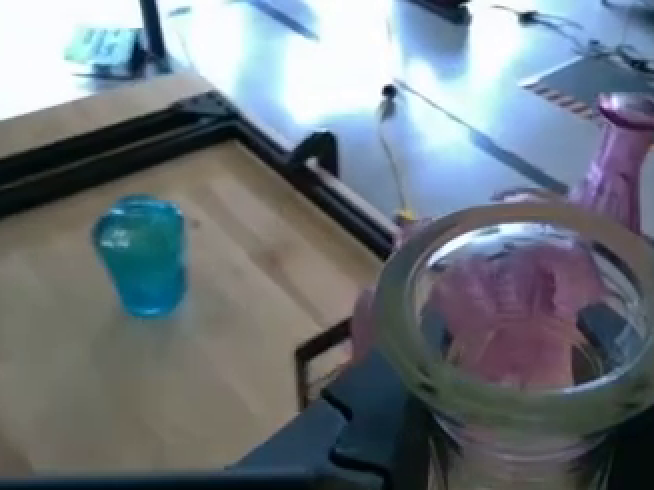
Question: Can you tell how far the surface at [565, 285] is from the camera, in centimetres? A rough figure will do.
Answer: about 9 cm

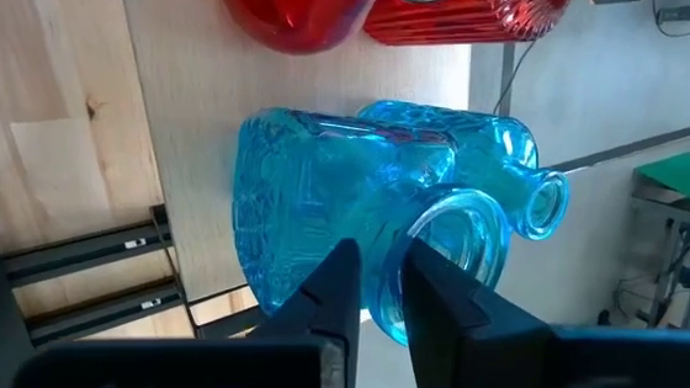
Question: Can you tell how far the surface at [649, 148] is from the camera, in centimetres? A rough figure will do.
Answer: about 270 cm

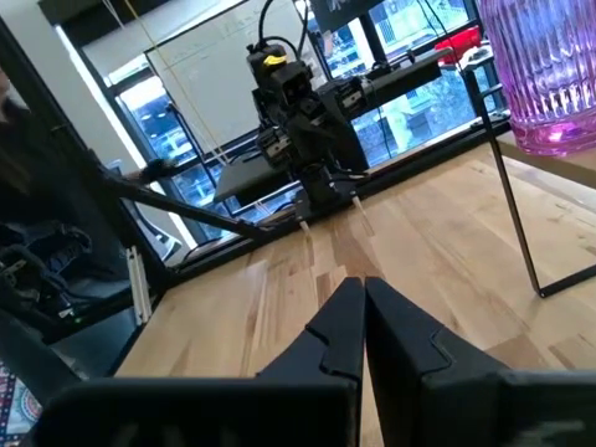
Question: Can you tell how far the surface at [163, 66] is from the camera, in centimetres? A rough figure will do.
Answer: about 344 cm

